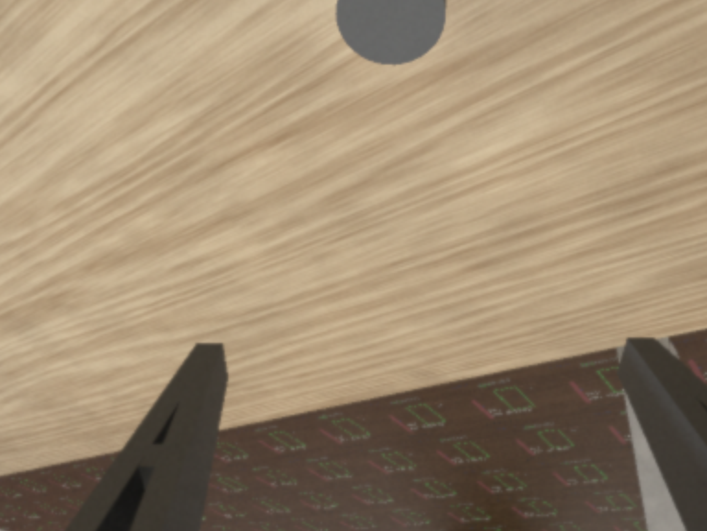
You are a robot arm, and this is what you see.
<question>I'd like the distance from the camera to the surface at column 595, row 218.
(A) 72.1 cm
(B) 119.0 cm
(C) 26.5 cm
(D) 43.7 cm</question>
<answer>C</answer>
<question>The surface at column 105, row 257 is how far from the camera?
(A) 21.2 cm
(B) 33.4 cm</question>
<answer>B</answer>
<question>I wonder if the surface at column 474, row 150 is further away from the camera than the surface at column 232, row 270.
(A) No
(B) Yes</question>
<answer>A</answer>
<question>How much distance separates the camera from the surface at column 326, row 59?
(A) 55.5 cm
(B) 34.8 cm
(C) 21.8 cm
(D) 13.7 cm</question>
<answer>C</answer>
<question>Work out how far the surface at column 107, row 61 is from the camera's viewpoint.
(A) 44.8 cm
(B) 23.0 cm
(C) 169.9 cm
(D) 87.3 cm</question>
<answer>B</answer>
